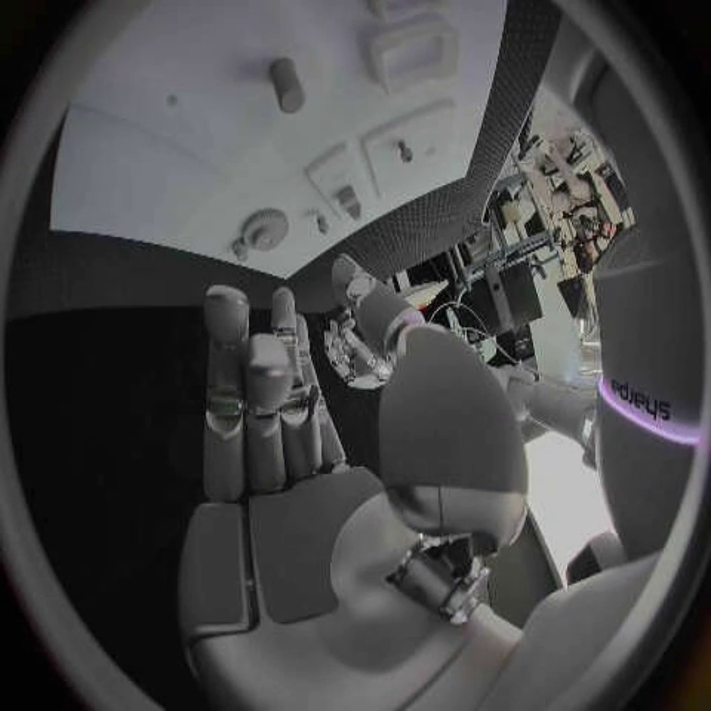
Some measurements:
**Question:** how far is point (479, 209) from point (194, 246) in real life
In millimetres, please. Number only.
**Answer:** 594

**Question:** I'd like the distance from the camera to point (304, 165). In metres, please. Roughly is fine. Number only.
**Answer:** 0.17

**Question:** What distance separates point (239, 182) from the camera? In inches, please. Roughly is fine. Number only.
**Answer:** 6

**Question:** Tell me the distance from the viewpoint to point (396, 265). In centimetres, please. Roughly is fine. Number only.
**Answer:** 61

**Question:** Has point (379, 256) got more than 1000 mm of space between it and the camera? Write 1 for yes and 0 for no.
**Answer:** 0

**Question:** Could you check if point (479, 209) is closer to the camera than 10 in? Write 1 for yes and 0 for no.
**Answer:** 0

